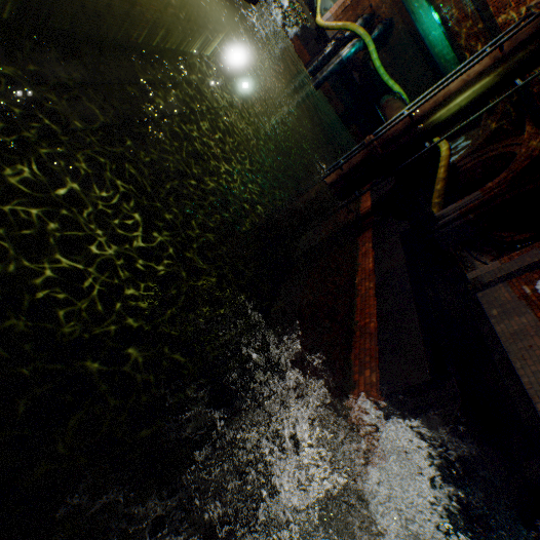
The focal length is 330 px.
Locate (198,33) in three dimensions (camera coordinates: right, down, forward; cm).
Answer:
(-326, -1058, 1541)

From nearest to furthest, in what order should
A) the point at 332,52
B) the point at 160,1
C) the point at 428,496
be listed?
the point at 428,496 → the point at 160,1 → the point at 332,52

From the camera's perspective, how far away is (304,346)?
23.2 feet

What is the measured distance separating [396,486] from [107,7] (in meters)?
13.4

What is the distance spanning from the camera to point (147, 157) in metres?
11.2

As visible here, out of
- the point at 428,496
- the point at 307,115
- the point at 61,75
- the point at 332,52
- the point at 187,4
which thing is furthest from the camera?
the point at 307,115

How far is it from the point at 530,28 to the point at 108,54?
1162cm

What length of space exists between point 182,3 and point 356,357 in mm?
14084

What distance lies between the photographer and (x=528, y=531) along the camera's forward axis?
3.89m

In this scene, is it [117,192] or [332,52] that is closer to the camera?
[117,192]

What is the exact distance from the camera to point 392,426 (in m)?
3.91

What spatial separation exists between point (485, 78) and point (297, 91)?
1635 centimetres

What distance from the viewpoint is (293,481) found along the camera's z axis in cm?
427

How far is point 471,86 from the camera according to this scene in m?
8.70

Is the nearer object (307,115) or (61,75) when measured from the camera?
(61,75)

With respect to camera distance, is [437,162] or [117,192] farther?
[437,162]

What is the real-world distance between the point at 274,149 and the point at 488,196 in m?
13.9

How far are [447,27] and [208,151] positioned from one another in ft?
35.0

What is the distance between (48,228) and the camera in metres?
7.08

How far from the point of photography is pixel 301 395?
571cm

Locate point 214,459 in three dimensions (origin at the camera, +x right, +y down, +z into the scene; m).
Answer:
(-1.05, 3.53, 5.82)

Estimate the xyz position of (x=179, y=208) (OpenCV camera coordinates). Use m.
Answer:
(-3.11, -2.04, 11.18)

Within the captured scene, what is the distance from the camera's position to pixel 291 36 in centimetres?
2193
